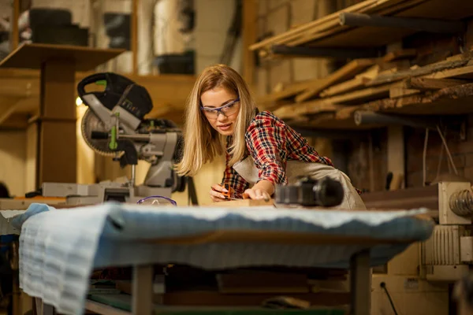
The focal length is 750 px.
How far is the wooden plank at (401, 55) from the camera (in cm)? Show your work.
Edges: (382, 57), (416, 52)
Physical size ≈ 21.1 cm
Size in pixels = sqrt((416 - 382)^2 + (57 - 52)^2) = 34 px
Depth = focal length * physical size / size in pixels = 750 * 21.1 / 34 = 465.4 cm
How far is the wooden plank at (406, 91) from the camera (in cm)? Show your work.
Edges: (389, 94), (420, 90)
Physical size ≈ 16.2 cm
Size in pixels = sqrt((420 - 389)^2 + (94 - 90)^2) = 31 px
Depth = focal length * physical size / size in pixels = 750 * 16.2 / 31 = 391.9 cm
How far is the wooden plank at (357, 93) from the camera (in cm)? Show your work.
Edges: (326, 102), (389, 88)
Physical size ≈ 37.8 cm
Size in pixels = sqrt((389 - 326)^2 + (102 - 88)^2) = 65 px
Depth = focal length * physical size / size in pixels = 750 * 37.8 / 65 = 436.2 cm
